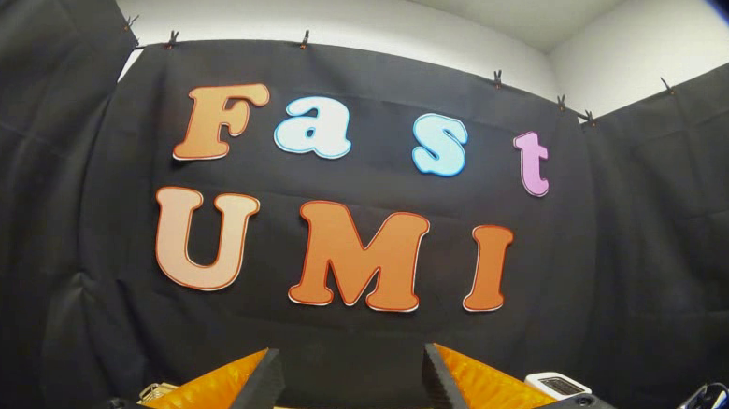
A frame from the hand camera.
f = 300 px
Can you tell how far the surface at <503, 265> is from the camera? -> 84.3 centimetres
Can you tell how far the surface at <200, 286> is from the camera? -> 68.0 centimetres
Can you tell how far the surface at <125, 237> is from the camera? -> 67.3 centimetres
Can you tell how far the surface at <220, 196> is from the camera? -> 75.4 centimetres
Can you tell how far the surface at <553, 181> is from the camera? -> 100.3 centimetres
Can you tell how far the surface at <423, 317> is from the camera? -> 75.6 centimetres
